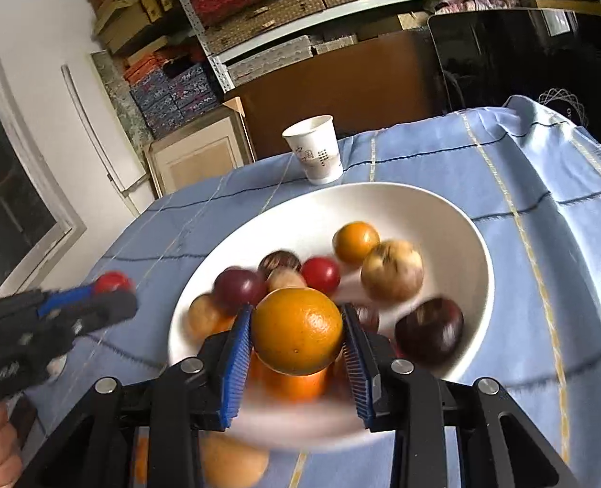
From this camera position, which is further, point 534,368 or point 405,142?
point 405,142

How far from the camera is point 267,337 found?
10.6 cm

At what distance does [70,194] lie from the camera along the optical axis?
1.10 meters

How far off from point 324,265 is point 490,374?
147 mm

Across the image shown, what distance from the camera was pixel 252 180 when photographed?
0.53 metres

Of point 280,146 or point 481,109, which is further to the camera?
point 280,146

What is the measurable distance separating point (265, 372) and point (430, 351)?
95 millimetres

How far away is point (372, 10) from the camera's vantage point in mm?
919

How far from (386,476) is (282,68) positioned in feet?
4.30

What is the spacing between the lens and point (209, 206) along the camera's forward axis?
0.52 m

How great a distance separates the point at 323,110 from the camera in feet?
3.78

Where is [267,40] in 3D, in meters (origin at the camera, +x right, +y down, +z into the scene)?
(-0.140, -0.858, 1.023)

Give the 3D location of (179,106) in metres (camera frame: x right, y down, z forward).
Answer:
(-0.660, -0.742, 1.379)

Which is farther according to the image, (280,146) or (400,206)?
(280,146)

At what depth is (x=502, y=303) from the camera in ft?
0.57

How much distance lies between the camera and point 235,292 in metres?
0.20

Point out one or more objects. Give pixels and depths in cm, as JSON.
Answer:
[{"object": "white bowl", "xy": [464, 226], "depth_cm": 20.0}]

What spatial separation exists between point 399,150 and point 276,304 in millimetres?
374
